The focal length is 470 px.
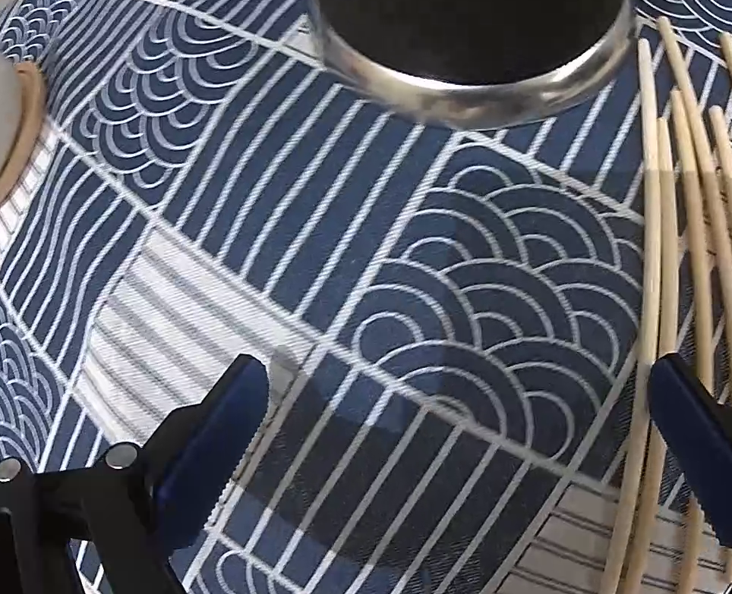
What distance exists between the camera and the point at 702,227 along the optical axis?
110 mm

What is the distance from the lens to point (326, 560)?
123 millimetres

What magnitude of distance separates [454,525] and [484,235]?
3.25 inches

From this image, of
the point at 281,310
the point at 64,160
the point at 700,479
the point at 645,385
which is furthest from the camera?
the point at 64,160

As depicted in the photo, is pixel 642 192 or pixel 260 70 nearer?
pixel 642 192

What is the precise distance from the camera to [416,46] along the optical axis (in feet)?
0.365

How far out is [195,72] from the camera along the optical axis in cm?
15.7

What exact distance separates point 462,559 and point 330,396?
0.196 feet

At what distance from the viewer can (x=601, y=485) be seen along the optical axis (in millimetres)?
110

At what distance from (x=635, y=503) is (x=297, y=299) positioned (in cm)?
11.3

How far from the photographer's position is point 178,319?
0.143 metres

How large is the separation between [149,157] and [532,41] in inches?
5.36

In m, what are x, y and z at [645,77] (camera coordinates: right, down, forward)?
(0.090, -0.071, 0.120)

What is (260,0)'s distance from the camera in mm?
157

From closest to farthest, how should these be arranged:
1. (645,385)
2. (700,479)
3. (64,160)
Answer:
(700,479)
(645,385)
(64,160)

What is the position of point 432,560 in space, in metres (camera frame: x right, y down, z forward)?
(0.015, 0.076, 0.117)

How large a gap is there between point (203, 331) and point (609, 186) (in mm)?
131

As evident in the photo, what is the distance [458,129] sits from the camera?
13.2 centimetres

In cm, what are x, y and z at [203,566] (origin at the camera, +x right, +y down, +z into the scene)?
(-5.8, 9.0, 13.1)

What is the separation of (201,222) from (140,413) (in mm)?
67

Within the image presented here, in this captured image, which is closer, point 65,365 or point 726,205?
point 726,205

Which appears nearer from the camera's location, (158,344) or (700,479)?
(700,479)

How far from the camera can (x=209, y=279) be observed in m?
0.143
